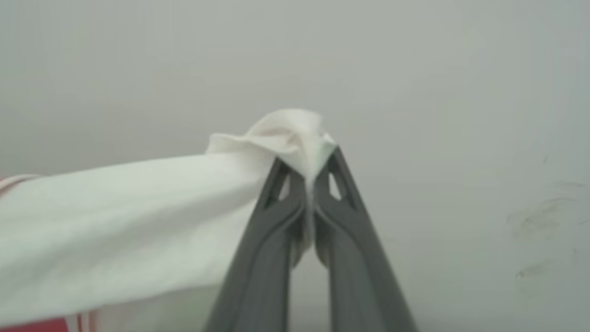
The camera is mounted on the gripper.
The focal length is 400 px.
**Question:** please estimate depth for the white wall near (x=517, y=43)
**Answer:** 15.1 in

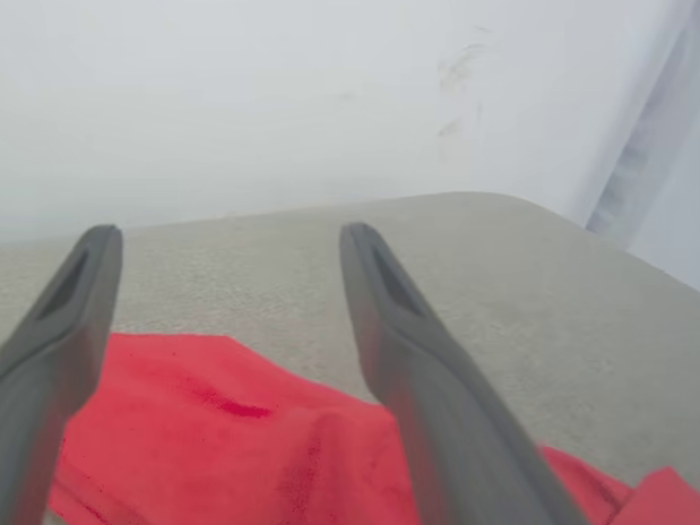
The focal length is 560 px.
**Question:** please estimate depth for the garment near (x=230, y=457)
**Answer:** 9.1 in

